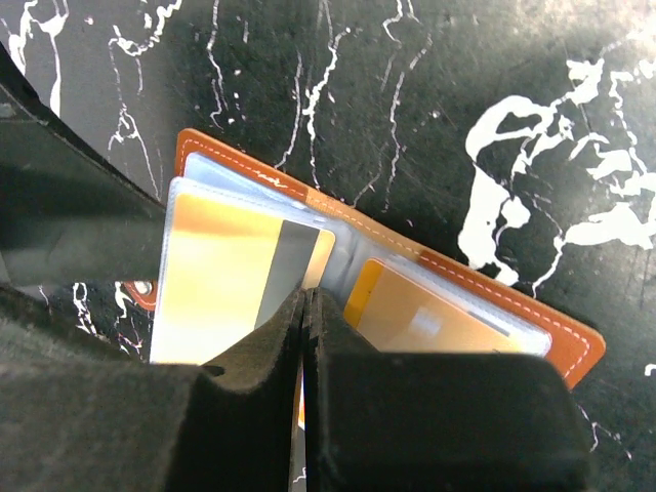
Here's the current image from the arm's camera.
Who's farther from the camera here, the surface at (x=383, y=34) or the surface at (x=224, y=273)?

The surface at (x=224, y=273)

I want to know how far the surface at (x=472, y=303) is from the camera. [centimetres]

Roughly 12.2 centimetres

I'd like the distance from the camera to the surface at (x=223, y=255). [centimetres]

Roughly 14.4 centimetres

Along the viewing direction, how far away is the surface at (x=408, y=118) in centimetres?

Roughly 11.8 centimetres

